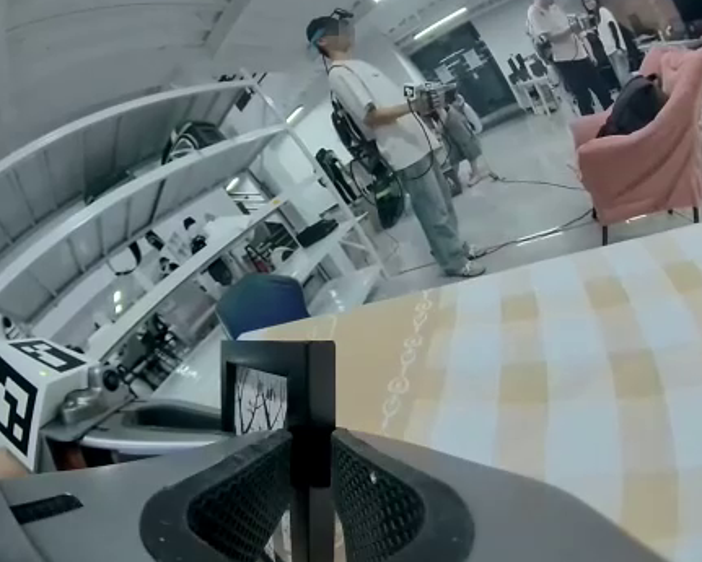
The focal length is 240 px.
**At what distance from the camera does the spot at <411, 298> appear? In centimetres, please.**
Looks like 29.5 centimetres.

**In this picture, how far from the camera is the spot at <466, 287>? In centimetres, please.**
I'd estimate 25.6 centimetres.

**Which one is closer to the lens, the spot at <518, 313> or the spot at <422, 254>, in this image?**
The spot at <518, 313> is in front.

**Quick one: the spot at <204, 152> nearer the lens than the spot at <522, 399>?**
no

